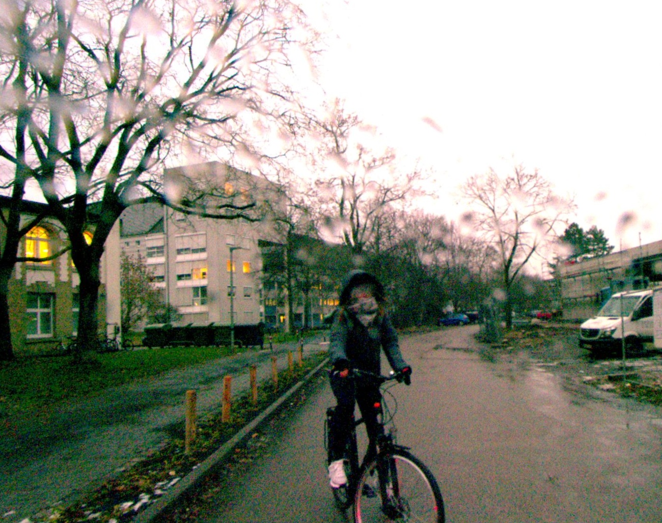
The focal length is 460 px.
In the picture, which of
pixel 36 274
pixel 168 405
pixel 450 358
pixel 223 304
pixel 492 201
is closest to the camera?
pixel 168 405

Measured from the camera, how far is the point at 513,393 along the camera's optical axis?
8.93 metres

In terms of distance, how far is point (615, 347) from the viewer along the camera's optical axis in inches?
523

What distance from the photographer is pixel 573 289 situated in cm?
4114

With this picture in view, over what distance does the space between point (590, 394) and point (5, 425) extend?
10.0 m

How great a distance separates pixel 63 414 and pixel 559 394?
8989 mm

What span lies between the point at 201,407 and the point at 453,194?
76.4 ft

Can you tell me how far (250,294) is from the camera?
60.3m

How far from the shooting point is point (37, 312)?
26631 mm

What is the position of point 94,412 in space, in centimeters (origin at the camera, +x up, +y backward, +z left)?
(-261, -871, 387)

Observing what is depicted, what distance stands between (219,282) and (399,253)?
30261mm

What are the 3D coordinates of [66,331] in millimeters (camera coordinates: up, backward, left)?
(-3781, -27338, 13252)

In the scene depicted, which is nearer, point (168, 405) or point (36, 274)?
point (168, 405)

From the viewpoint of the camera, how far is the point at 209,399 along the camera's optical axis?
9.41m

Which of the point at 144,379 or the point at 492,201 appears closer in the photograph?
the point at 144,379

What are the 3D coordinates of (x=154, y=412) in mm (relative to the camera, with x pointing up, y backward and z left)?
(-2554, -8338, 2815)

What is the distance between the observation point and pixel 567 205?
2586cm

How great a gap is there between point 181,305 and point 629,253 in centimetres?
4842

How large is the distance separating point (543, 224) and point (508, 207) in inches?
93.5

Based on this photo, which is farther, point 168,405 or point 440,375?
point 440,375

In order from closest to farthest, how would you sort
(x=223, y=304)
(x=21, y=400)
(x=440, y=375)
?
1. (x=21, y=400)
2. (x=440, y=375)
3. (x=223, y=304)

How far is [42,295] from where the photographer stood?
88.4 ft

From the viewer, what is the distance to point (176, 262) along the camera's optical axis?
59815 millimetres
